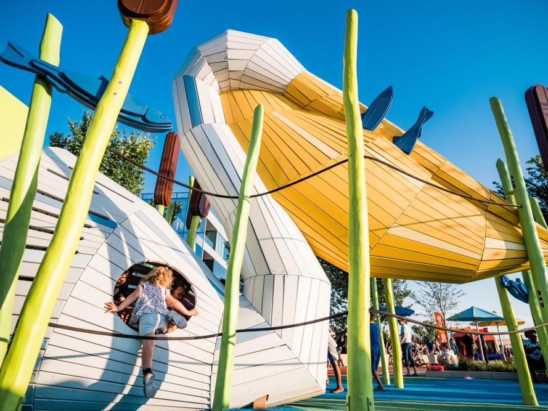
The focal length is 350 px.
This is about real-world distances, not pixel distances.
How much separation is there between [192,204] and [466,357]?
16.1m

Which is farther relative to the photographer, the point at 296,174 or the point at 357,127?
the point at 296,174

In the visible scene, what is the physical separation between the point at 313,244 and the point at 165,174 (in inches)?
141

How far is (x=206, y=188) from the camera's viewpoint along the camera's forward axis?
466 centimetres

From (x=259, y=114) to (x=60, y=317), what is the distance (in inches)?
95.7

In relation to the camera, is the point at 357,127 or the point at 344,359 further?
the point at 344,359

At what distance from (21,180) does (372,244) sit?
339cm

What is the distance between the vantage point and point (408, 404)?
4.45m

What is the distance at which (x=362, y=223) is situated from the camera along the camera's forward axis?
217 centimetres

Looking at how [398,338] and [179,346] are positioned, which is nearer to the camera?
[179,346]

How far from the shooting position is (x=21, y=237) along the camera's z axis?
5.86 ft

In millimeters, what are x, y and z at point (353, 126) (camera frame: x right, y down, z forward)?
(550, -549, 2432)

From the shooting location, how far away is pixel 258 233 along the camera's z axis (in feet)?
13.6

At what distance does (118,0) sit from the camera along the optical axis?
2111 millimetres

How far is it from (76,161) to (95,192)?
2.59 m

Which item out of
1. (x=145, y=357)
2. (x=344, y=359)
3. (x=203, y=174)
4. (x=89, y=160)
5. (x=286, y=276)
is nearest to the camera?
(x=89, y=160)

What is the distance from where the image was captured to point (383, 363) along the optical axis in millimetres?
7435

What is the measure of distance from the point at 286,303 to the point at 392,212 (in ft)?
5.31

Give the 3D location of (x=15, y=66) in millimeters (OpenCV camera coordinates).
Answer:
(-1520, -820, 2088)

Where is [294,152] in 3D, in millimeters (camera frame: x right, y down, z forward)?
(262, -679, 4518)

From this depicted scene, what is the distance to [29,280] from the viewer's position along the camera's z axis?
2870 millimetres

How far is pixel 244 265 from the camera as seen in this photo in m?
4.25

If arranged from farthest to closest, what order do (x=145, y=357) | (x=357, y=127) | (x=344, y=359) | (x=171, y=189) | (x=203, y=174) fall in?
(x=344, y=359) → (x=171, y=189) → (x=203, y=174) → (x=145, y=357) → (x=357, y=127)
